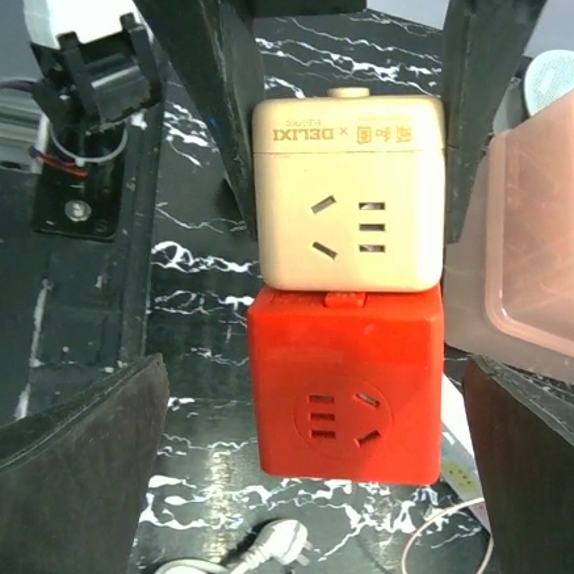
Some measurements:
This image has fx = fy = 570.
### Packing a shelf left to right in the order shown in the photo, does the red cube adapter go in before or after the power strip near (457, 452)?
Before.

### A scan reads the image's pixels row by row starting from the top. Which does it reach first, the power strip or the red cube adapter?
The red cube adapter.

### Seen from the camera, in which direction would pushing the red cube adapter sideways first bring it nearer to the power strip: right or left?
Right.

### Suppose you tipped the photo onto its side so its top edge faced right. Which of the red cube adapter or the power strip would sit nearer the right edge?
The red cube adapter.

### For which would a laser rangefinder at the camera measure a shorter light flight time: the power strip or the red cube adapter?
The red cube adapter.

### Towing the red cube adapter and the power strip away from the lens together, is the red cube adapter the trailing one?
Yes.

